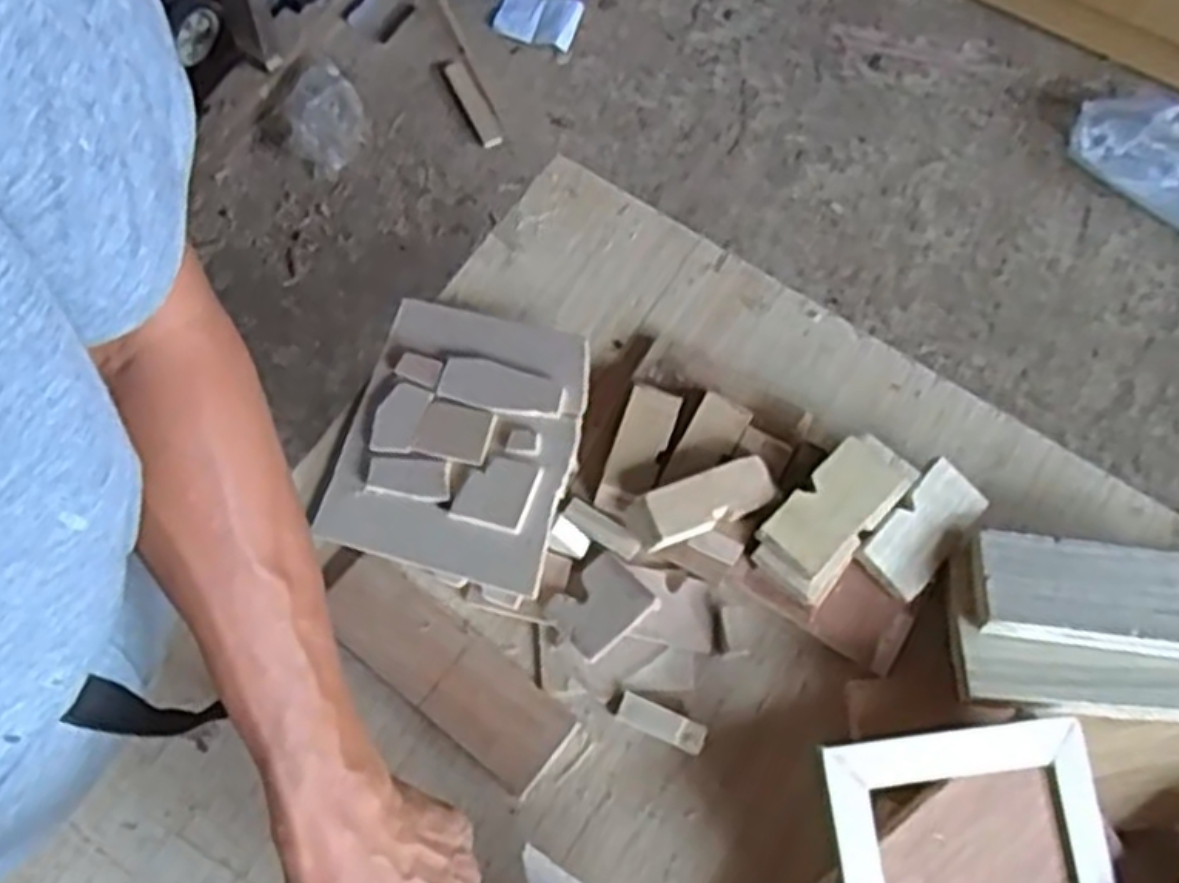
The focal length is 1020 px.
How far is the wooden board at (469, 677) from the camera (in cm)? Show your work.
Edges: (339, 576), (553, 764)
Physical size ≈ 16.7 cm
Size in the image = sqrt((553 - 339)^2 + (764 - 576)^2) = 285 px
Depth = focal length * physical size / size in the image = 1020 * 16.7 / 285 = 59.8 cm
